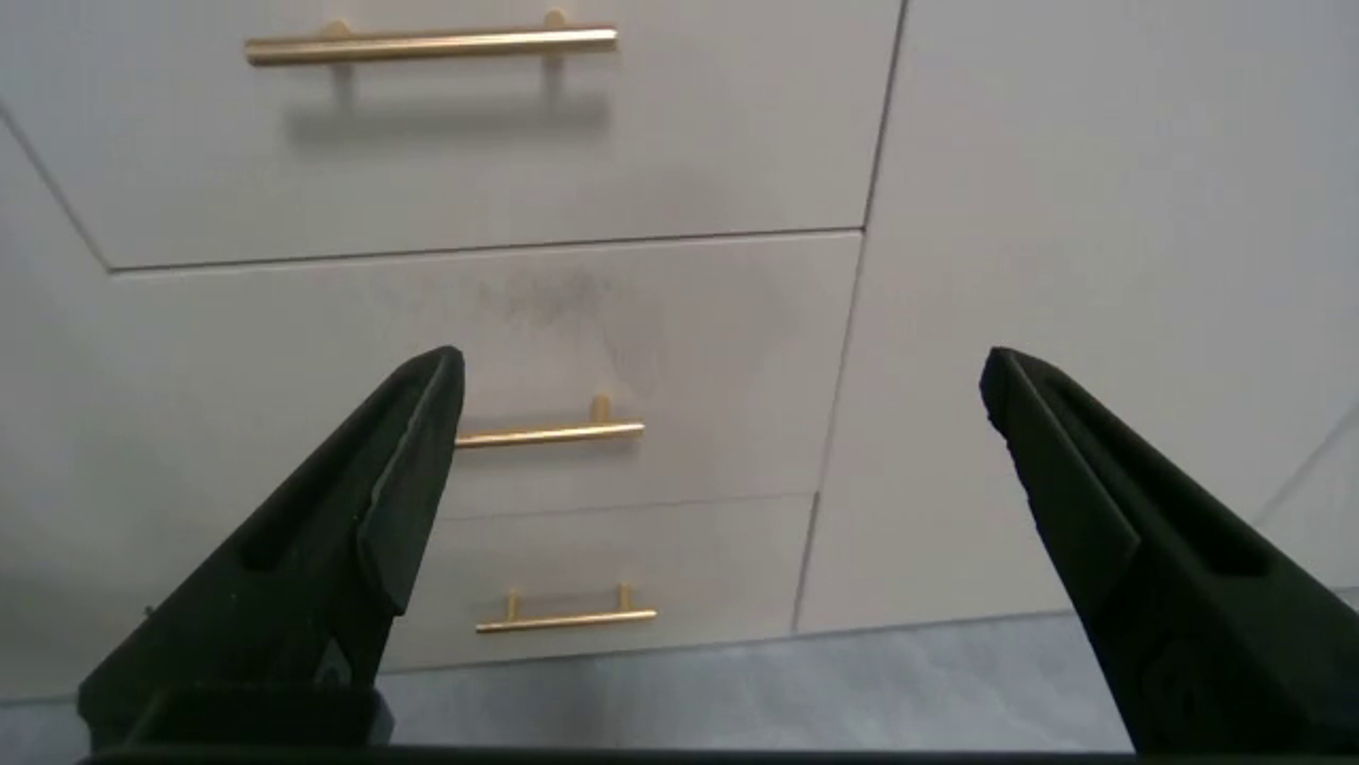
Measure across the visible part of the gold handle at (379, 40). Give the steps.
Real span ≈ 14.1 cm
Edges: (244, 46), (616, 30)
Apparent span = √((616 − 244)² + (46 − 30)²) = 372 px
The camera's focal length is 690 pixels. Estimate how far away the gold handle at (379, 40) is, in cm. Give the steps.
Distance = focal length × real span ÷ apparent span = 690 × 14.1 ÷ 372 = 26.2 cm
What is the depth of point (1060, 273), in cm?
40.7
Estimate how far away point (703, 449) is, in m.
0.484
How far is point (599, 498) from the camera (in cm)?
51.2
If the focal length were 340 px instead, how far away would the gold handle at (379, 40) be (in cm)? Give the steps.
Distance = focal length × real span ÷ apparent span = 340 × 14.1 ÷ 372 = 12.9 cm
